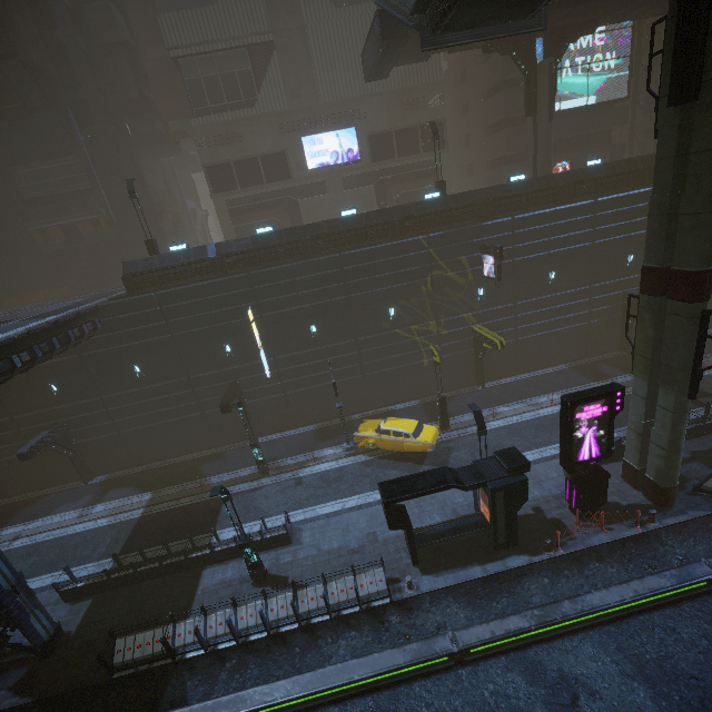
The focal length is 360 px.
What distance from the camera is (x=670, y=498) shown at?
15000 mm

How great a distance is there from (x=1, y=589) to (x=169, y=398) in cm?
1312

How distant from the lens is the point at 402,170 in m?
36.1

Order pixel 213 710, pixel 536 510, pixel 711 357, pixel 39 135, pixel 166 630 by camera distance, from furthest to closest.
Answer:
pixel 39 135, pixel 711 357, pixel 536 510, pixel 166 630, pixel 213 710

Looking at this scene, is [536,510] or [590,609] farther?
[536,510]

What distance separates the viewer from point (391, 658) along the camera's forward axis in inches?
488

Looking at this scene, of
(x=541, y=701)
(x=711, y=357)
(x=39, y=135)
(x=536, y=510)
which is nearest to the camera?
(x=541, y=701)

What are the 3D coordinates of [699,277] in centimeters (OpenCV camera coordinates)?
(1127, -257, 1169)

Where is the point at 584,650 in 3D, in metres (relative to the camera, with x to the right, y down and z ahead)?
(7.82, 10.06, 12.17)

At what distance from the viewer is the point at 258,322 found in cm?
2403

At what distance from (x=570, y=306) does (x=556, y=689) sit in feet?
76.3

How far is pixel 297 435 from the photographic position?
1033 inches

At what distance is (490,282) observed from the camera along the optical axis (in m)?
25.6

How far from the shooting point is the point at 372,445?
71.2 ft

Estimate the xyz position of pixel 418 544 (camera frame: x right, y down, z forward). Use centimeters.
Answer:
(265, 794, 1498)

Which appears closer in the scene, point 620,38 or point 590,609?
point 590,609

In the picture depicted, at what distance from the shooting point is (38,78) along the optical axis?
92.6 ft

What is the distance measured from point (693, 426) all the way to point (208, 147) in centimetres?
4508

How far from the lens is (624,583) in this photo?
43.3 feet

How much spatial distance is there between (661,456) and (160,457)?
98.1 ft

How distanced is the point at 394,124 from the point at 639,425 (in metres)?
33.0

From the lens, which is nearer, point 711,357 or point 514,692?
point 514,692

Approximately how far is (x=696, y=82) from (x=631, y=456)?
14.1 m
